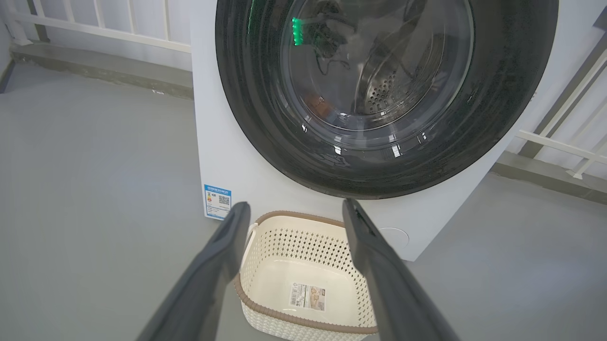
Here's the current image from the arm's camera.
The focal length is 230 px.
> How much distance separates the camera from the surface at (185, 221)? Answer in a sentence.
The z-distance from the camera to the surface at (185, 221) is 62.4 cm.
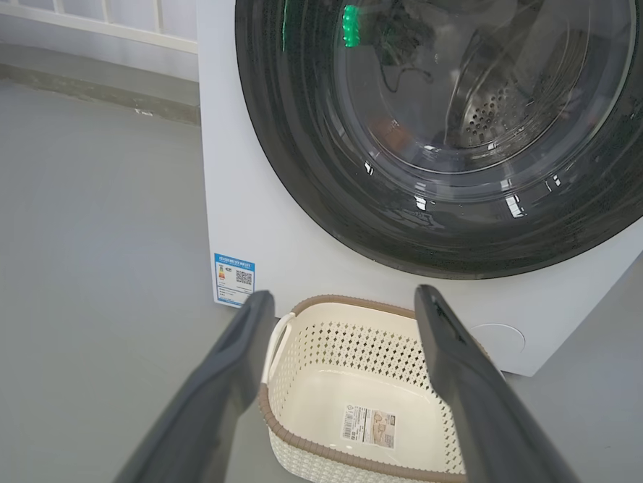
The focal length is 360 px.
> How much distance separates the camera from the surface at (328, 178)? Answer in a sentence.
The z-distance from the camera to the surface at (328, 178) is 42.4 cm.
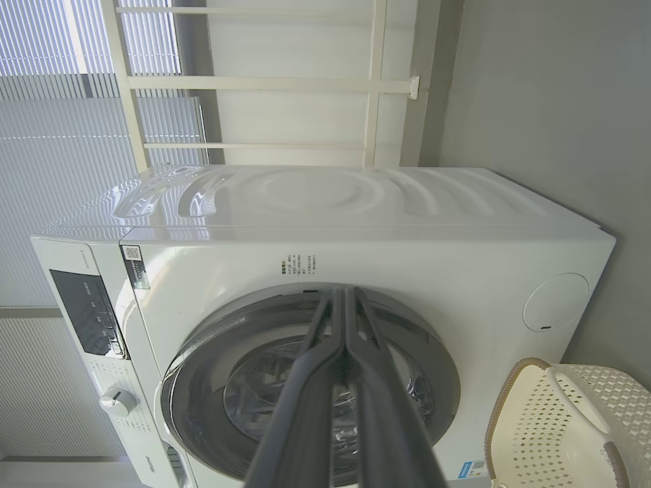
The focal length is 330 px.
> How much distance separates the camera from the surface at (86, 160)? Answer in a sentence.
The z-distance from the camera to the surface at (86, 160) is 124.1 cm.
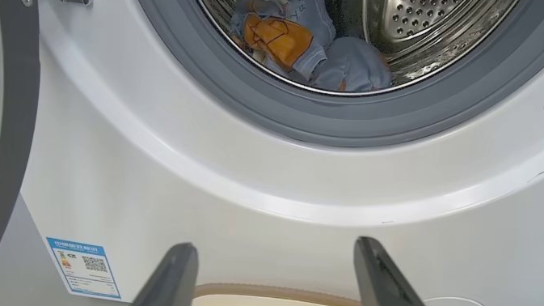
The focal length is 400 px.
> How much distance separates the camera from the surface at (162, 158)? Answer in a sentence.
The z-distance from the camera to the surface at (162, 158) is 35.9 cm.
